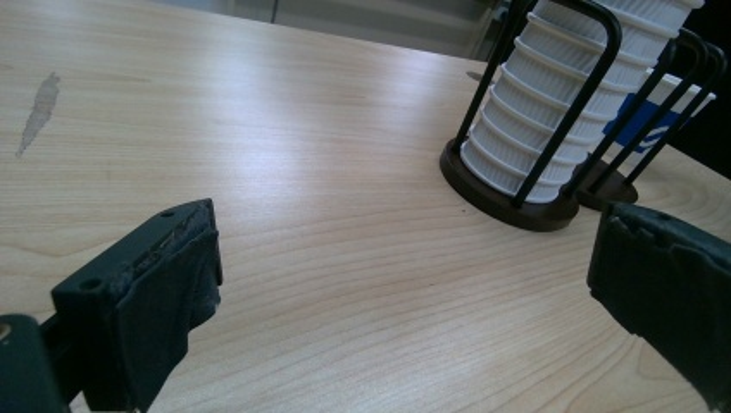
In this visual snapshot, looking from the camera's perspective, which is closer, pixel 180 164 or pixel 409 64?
pixel 180 164

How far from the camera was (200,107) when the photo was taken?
9.91 inches

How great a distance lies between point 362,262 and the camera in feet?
0.600

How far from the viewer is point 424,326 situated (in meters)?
0.164

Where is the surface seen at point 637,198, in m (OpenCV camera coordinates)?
(0.237, -0.007, 0.324)

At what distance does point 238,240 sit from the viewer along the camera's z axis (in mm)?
171

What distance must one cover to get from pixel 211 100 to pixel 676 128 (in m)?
0.366

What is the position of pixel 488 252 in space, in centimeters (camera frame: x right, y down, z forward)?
(7.2, 2.7, 22.0)

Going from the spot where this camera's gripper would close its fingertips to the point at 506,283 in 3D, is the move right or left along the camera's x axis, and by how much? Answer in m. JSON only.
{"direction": "right", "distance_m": 0.066}

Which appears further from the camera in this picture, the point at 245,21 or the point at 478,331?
the point at 245,21

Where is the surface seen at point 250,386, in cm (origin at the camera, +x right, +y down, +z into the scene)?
(-3.8, 6.0, 12.4)

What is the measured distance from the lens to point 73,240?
0.480ft

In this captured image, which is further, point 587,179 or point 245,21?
point 245,21

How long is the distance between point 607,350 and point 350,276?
134 mm

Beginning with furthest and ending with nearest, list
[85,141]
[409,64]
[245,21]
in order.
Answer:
1. [409,64]
2. [245,21]
3. [85,141]

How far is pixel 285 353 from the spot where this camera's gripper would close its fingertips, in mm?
69

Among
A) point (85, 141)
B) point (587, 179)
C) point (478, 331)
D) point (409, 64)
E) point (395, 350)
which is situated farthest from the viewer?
point (409, 64)

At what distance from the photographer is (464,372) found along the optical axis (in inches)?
5.97

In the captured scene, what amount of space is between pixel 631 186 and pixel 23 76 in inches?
18.31

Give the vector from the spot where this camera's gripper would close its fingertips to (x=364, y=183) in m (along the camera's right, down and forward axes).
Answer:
(-0.010, -0.017, 0.127)

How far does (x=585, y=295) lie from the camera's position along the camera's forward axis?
214 mm

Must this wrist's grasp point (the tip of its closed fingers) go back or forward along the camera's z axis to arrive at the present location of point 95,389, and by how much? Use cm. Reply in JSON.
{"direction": "back", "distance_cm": 5.2}

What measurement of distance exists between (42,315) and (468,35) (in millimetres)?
2063

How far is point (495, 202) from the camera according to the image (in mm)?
246

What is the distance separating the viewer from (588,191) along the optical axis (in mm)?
303

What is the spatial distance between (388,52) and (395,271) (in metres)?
0.401

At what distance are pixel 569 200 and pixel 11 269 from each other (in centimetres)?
31.6
